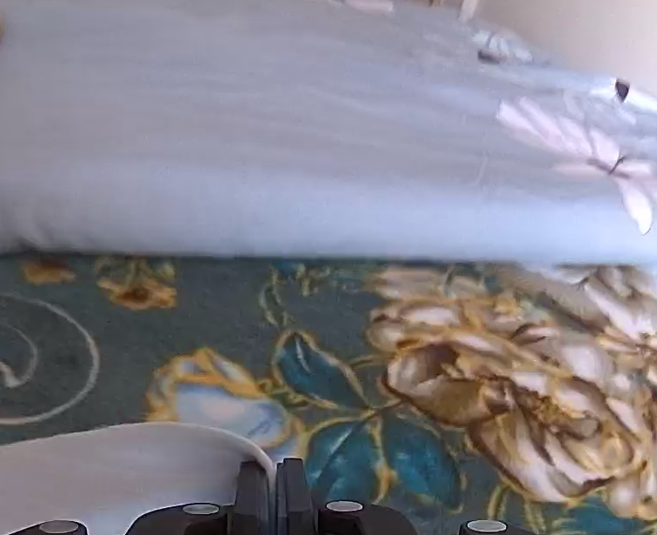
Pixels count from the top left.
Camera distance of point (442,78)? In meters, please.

0.654 m from the camera.

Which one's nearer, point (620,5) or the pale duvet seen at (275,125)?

The pale duvet seen at (275,125), I think.

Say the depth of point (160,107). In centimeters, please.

I'd estimate 41.9 cm.

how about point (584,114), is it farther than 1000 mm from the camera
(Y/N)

N

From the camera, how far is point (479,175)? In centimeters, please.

It's roughly 46.6 cm from the lens.

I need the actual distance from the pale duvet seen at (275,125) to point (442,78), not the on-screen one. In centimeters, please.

Just about 28.2 cm.

